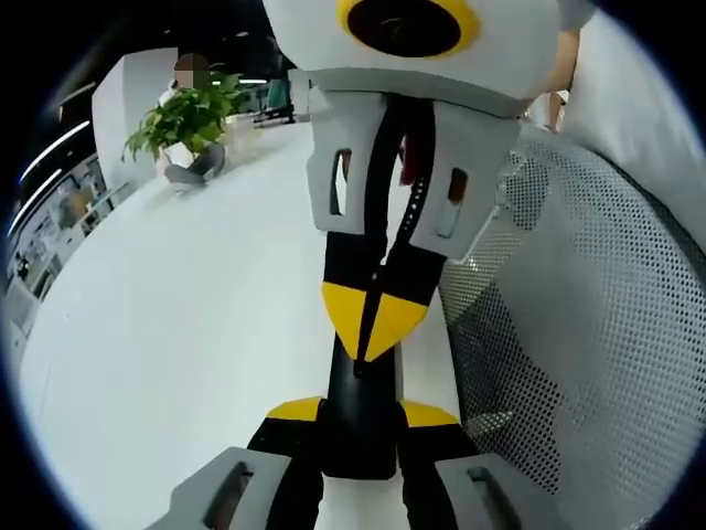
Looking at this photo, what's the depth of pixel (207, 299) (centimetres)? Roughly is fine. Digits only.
18
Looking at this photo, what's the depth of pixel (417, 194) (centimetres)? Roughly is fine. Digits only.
8
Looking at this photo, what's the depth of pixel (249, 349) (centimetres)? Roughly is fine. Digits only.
15
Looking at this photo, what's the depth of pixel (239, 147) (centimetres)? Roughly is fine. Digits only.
48
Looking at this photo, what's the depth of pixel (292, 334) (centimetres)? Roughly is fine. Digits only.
16
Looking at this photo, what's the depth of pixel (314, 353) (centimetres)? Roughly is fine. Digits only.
15
